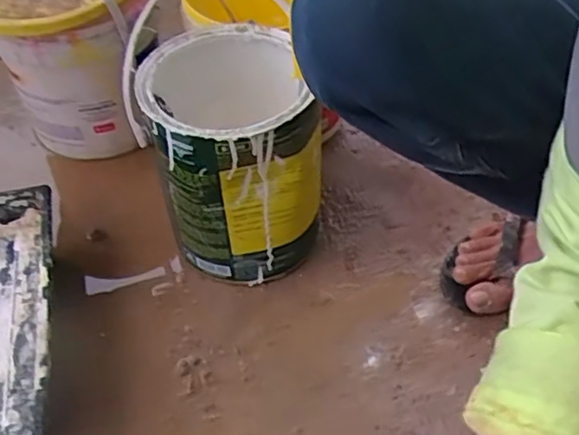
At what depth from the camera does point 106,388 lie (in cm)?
58.3

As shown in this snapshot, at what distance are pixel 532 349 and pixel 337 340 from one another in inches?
13.16

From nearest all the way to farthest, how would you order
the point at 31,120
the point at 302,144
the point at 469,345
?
1. the point at 302,144
2. the point at 469,345
3. the point at 31,120

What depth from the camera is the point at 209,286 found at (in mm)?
666

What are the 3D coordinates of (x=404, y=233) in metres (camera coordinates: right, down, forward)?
(0.125, 0.017, 0.700)

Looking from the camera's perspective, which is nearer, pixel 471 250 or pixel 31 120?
pixel 471 250

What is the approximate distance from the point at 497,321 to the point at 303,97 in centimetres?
28.7

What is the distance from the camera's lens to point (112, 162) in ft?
2.61

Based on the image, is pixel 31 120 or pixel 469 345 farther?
pixel 31 120

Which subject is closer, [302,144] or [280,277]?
[302,144]

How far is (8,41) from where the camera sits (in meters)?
0.65

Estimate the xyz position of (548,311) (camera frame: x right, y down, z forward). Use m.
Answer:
(0.121, 0.044, 0.299)

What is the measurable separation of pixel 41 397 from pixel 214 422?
148 millimetres

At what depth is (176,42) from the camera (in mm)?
593

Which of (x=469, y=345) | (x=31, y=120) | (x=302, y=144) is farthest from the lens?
(x=31, y=120)

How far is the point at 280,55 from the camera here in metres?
0.62

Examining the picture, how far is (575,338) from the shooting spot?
0.933 feet

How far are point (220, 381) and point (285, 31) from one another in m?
0.33

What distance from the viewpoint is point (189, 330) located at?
0.62 meters

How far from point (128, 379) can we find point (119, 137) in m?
0.31

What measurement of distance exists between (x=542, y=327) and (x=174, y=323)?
0.41 m

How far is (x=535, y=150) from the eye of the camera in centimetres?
38.5

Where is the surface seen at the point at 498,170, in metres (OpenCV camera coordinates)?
(0.139, -0.031, 0.428)
